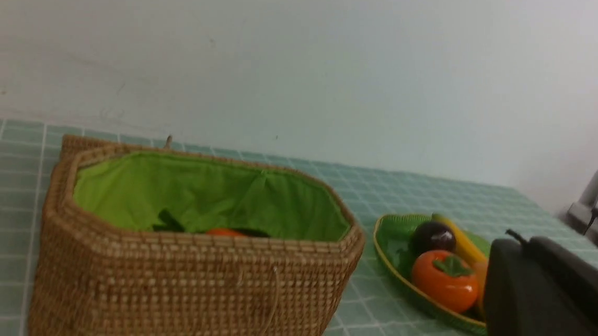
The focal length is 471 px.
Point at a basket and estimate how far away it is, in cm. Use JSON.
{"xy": [198, 284], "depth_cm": 35.4}
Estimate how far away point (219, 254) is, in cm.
35.5
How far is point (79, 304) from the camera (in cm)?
33.6
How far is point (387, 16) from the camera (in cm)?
83.1
